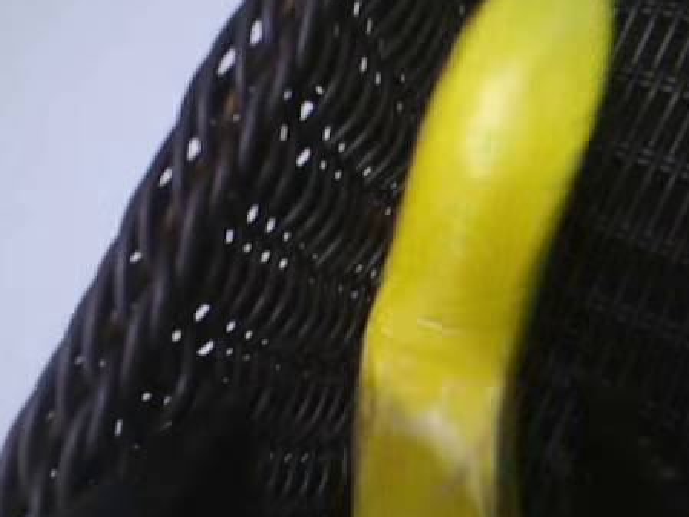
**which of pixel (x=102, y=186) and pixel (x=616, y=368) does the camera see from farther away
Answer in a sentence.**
Pixel (x=102, y=186) is the more distant one.

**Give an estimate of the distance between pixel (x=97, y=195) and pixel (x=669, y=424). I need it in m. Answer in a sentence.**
That's roughly 0.191m.

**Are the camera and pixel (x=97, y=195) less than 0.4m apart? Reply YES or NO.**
YES

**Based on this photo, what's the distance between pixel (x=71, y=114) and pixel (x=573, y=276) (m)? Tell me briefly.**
About 0.181m apart.

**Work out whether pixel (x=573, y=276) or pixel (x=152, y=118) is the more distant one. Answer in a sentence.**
Pixel (x=152, y=118), it's more distant.

